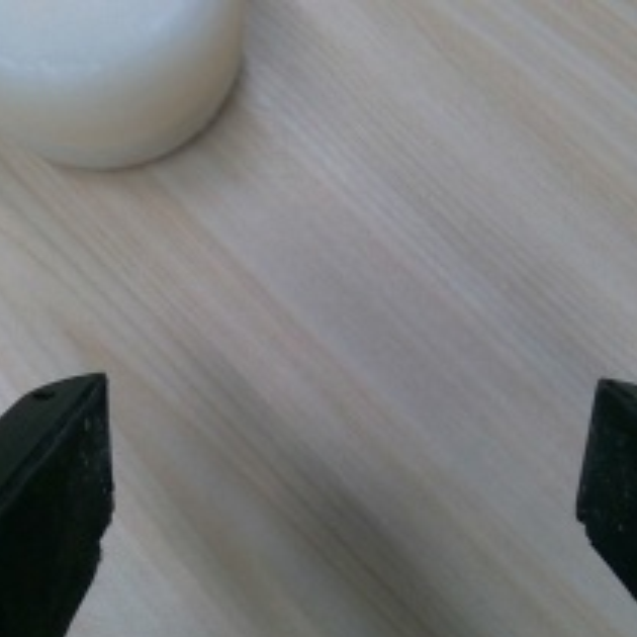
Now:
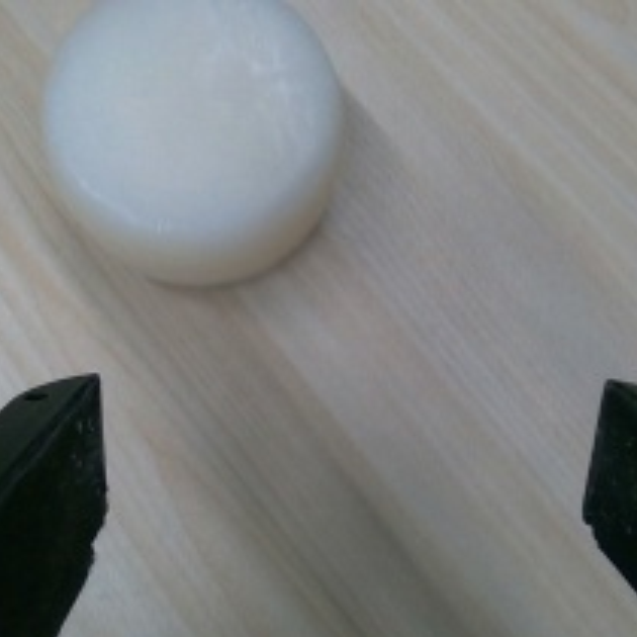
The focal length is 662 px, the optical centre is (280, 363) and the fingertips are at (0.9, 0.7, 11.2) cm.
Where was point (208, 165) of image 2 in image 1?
out of view
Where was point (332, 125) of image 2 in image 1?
out of view
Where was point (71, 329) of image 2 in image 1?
out of view
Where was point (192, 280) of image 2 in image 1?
[99, 159]
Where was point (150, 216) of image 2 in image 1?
[26, 58]
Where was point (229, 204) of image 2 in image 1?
[112, 35]
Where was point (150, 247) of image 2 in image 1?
[37, 100]
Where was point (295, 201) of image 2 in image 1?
[190, 33]
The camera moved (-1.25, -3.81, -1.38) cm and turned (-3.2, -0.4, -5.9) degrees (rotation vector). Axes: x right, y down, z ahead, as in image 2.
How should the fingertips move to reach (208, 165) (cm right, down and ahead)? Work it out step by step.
Match in image 1: out of view, so can't triangulate
Estimated depth ≈ 13.3 cm
Right of the camera = (x - centre x) × depth / focal length = (208 - 280) × 13.3 / 662 = -1.4 cm
Down from the camera = (y - centre y) × depth / focal length = (165 - 363) × 13.3 / 662 = -4.0 cm
Offset = (right, down, depth) - fingertips = (-1.4, -4.0, 13.3) - (0.9, 0.7, 11.2) = (-2.3, -4.7, 2.1) cm
Would the fingertips close on that exact spot? no
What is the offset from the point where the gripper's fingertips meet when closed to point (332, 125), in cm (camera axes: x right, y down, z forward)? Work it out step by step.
Match in image 1: out of view, so can't triangulate
Estimated depth ≈ 13.9 cm
Right of the camera = (x - centre x) × depth / focal length = (332 - 280) × 13.9 / 662 = 1.1 cm
Down from the camera = (y - centre y) × depth / focal length = (125 - 363) × 13.9 / 662 = -5.0 cm
Offset = (right, down, depth) - fingertips = (1.1, -5.0, 13.9) - (0.9, 0.7, 11.2) = (0.2, -5.7, 2.7) cm
Would the fingertips close on that exact spot? no
